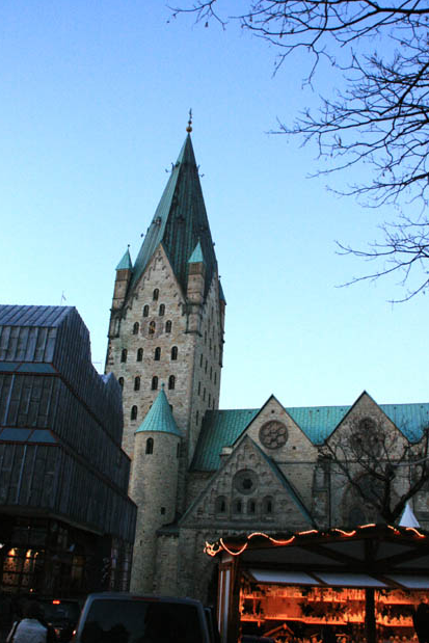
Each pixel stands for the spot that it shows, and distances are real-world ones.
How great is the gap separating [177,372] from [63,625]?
1450 inches

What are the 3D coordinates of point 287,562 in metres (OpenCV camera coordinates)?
(1.56, 5.18, 14.50)

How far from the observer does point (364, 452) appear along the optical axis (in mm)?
39483

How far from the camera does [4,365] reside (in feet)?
88.0

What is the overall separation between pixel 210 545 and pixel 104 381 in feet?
65.1

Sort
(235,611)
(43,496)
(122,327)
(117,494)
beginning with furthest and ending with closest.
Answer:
1. (122,327)
2. (117,494)
3. (43,496)
4. (235,611)

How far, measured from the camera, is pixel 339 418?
49.0 m

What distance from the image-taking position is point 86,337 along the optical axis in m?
31.1

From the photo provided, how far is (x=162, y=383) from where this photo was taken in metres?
51.7

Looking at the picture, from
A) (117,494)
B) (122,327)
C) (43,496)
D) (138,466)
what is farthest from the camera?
(122,327)

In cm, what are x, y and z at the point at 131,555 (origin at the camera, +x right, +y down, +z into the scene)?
(-482, 1356, 3914)

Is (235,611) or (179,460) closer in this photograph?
(235,611)

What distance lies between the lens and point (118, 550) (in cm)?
3592

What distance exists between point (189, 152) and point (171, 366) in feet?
79.2

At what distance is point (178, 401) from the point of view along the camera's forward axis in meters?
50.8

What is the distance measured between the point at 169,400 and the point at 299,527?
16.3 meters

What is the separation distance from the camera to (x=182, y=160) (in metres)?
64.3

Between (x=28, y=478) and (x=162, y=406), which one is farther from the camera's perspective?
(x=162, y=406)

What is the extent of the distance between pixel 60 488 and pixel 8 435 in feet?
9.25

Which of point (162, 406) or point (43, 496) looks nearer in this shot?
point (43, 496)

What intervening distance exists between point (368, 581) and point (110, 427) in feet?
77.5

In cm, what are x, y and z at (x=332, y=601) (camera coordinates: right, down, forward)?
(262, 620, 1493)

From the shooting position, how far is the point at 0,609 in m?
21.5
